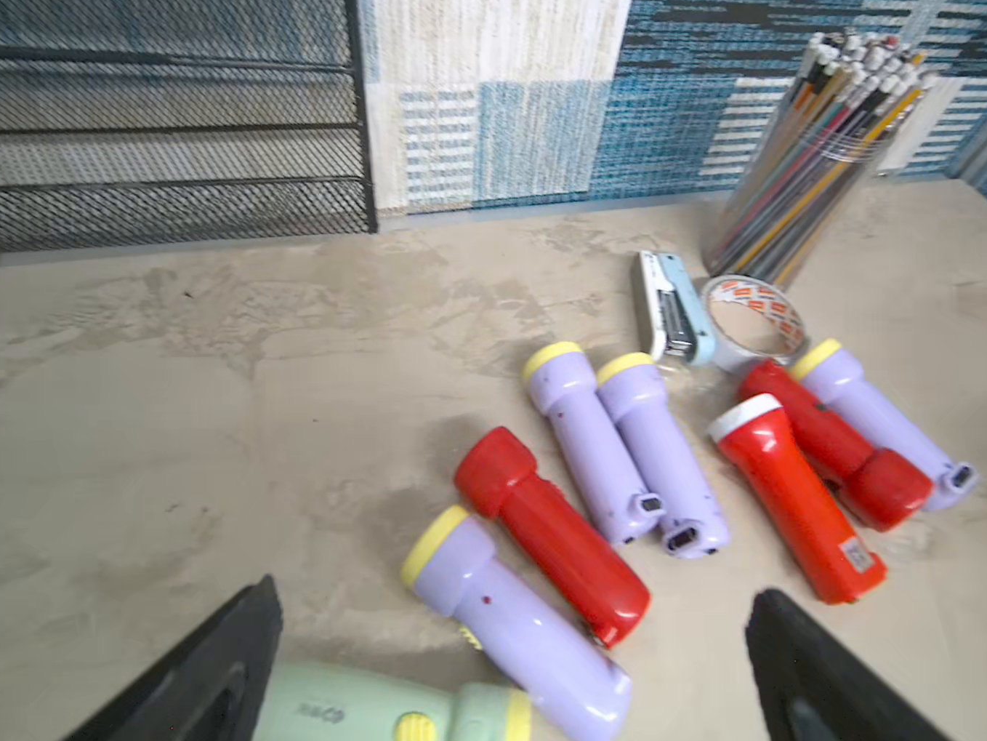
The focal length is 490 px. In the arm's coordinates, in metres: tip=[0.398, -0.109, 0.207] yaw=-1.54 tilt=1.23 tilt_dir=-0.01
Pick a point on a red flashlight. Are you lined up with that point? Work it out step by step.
Red flashlight: pixel (498, 481)
Going straight down, the gripper lands at: (485, 731)
Error right in the image ≈ 0.002 m
Error up in the image ≈ 0.106 m
Image right, in the arm's axes = (cos(yaw), sin(yaw)) = (cos(-1.54), sin(-1.54)) = (0.031, -1.000)
Image up, in the arm's axes = (-sin(yaw), cos(yaw)) = (1.000, 0.031)
Move = error right × image right + error up × image up = 0.002 × (0.031, -1.000) + 0.106 × (1.000, 0.031) = (0.106, 0.001) m
Goal = tip + move = (0.398, -0.109) + (0.106, 0.001) = (0.504, -0.108) m
Distance to move = √(0.106² + 0.001²) = 0.106 m
Lined up (within 0.02 m)? 0.106 ≥ 0.02, so no
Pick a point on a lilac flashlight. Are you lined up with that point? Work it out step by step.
Lilac flashlight: pixel (575, 686)
Going straight down, the gripper lands at: (485, 731)
Error right in the image ≈ 0.042 m
Error up in the image ≈ 0.017 m
Image right, in the arm's axes = (cos(yaw), sin(yaw)) = (cos(-1.54), sin(-1.54)) = (0.031, -1.000)
Image up, in the arm's axes = (-sin(yaw), cos(yaw)) = (1.000, 0.031)
Move = error right × image right + error up × image up = 0.042 × (0.031, -1.000) + 0.017 × (1.000, 0.031) = (0.018, -0.041) m
Goal = tip + move = (0.398, -0.109) + (0.018, -0.041) = (0.416, -0.150) m
Distance to move = √(0.018² + (-0.041)²) = 0.045 m
Lined up (within 0.02 m)? 0.045 ≥ 0.02, so no
